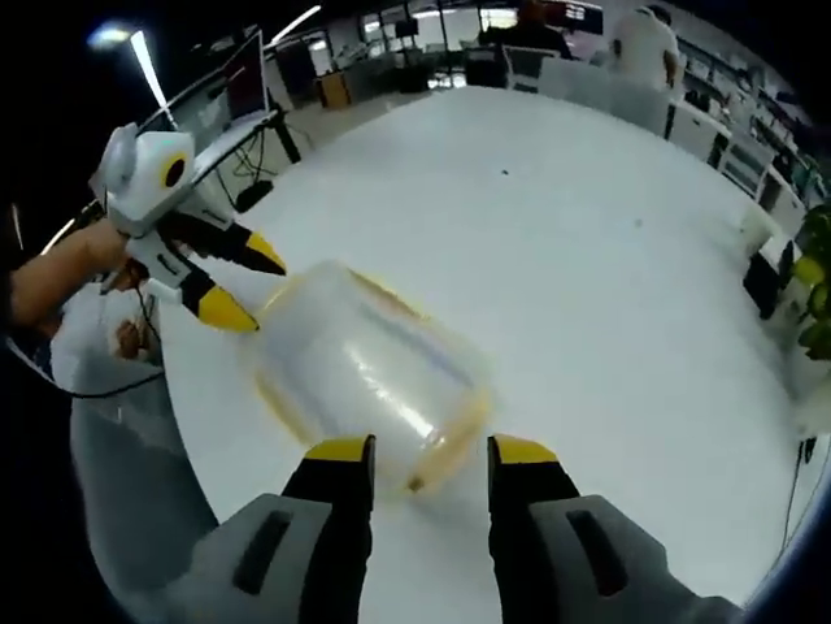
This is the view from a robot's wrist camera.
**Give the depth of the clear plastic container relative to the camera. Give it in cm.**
About 24.9cm from the camera.

